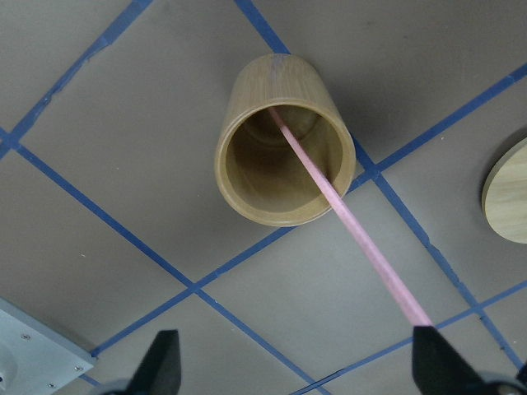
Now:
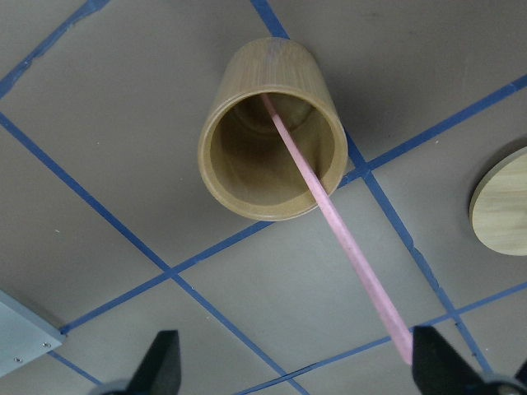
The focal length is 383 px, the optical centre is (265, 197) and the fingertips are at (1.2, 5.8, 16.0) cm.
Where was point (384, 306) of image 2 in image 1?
[403, 296]
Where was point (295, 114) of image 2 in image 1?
[302, 124]
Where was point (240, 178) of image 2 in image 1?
[255, 189]
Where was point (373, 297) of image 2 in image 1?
[392, 289]
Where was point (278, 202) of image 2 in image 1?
[293, 207]
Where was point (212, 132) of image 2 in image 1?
[226, 148]
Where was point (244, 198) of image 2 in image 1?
[261, 207]
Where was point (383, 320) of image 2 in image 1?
[403, 310]
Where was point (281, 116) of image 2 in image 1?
[289, 127]
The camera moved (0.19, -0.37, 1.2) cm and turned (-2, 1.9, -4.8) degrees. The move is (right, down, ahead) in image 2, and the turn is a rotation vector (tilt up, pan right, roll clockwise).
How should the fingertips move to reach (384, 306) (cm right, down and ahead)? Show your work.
Match in image 1: (403, 296)
Lens distortion: small
With the camera's turn undone = (403, 296) rotated by (2, -1.9, 4.8) degrees = (380, 291)
Disparity in y = 291 - 306 = -15 px
Pixels from centre = 291 - 197 = 94 px
Depth = (focal length * move down - pixels from centre * move ahead) / disparity = (383 * (-0.37) - 94 * 1.2) / (-15) = (-141.71 - 112.8) / (-15) = -254.51 / (-15) = 17.0 cm
Right of the camera = (x - centre x) * depth / focal length = (384 - 265) * 17.0 / 383 = 5.3 cm
Down from the camera = (y - centre y) * depth / focal length = (306 - 197) * 17.0 / 383 = 4.8 cm
Offset = (right, down, depth) - fingertips = (5.3, 4.8, 17.0) - (1.2, 5.8, 16.0) = (4.1, -1.0, 1.0) cm
Would the fingertips close on that exact spot? maybe
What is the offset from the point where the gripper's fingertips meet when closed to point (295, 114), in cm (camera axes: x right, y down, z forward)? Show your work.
Match in image 1: (302, 124)
Lens distortion: small
With the camera's turn undone = (302, 124) rotated by (2, -1.9, 4.8) degrees = (296, 113)
Disparity in x = 296 - 295 = 1 px, too small to triangulate
Depth ~ 31.1 cm
Right of the camera = (x - centre x) * depth / focal length = (295 - 265) * 31.1 / 383 = 2.4 cm
Down from the camera = (y - centre y) * depth / focal length = (114 - 197) * 31.1 / 383 = -6.7 cm
Offset = (right, down, depth) - fingertips = (2.4, -6.7, 31.1) - (1.2, 5.8, 16.0) = (1.2, -12.5, 15.1) cm
Would the fingertips close on that exact spot? no
